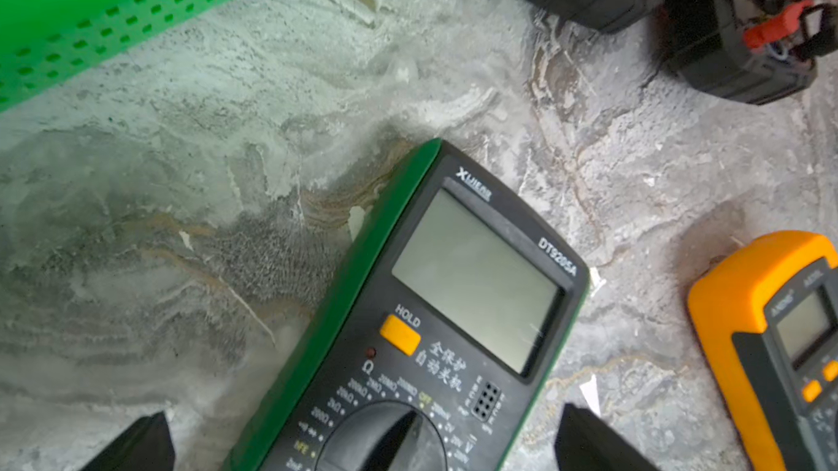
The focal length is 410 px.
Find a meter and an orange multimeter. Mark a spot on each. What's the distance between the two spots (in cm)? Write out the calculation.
Meter: pixel (364, 463), depth: about 12.7 cm
Orange multimeter: pixel (773, 304), depth: about 18.0 cm
Gap across the image: about 18.2 cm
Depth gap = 18.0 - 12.7 = 5.3 cm
Total distance = sqrt(gap across the image^2 + depth gap^2) = sqrt(18.2^2 + 5.3^2) = 19.0 cm
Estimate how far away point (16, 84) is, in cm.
11.7
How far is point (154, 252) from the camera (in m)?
0.140
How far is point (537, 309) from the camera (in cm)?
15.5
